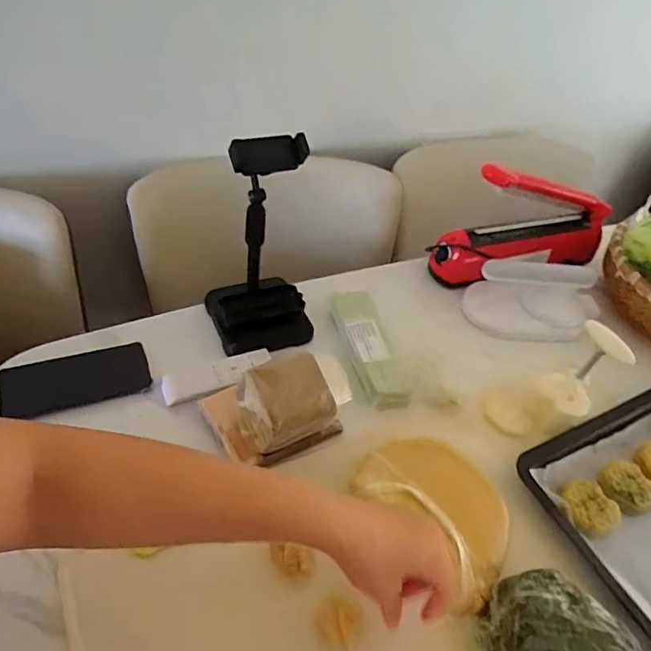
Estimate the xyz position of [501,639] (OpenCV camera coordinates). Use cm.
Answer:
(15.1, 27.1, 42.5)

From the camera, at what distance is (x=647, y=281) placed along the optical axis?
2.494ft

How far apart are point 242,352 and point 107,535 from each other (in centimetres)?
30.7

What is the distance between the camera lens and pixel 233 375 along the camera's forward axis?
1.991 feet

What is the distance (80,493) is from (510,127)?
3.126 ft

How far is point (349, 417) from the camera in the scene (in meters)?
0.592

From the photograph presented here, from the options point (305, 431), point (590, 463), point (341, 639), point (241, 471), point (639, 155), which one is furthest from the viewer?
point (639, 155)

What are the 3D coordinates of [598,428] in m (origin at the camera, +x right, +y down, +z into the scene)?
(0.331, 0.127, 0.615)

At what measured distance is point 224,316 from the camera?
2.125 feet

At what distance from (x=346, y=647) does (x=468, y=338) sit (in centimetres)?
49.2

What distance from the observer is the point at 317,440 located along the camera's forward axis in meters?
0.563

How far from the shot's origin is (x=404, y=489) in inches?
19.67

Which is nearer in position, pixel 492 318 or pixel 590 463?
pixel 590 463

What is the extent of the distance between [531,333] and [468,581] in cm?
41.2

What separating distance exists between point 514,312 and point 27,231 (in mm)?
708

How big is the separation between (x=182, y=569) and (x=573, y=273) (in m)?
0.642

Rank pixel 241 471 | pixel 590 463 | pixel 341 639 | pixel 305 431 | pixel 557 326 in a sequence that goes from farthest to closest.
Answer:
pixel 557 326
pixel 590 463
pixel 305 431
pixel 341 639
pixel 241 471

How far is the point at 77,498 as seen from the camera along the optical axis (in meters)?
0.338

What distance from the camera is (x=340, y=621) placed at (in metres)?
0.420

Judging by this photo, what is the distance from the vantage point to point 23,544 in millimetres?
332

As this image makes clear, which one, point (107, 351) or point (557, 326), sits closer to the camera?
point (107, 351)

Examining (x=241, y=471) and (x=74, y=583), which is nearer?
(x=241, y=471)

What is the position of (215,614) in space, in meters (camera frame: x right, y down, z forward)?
(-0.094, 0.246, 0.414)
